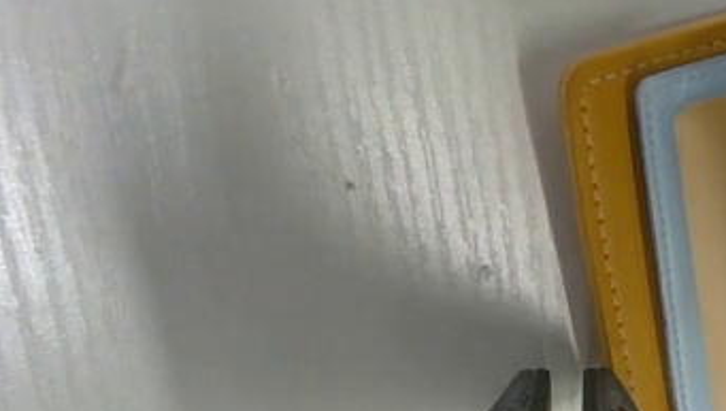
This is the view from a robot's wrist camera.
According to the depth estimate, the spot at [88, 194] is 5.1 in from the camera.
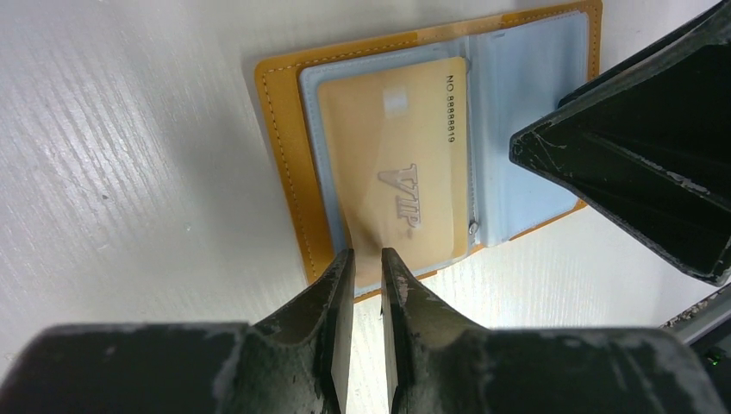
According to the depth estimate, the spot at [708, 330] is 13.8 in from the camera.
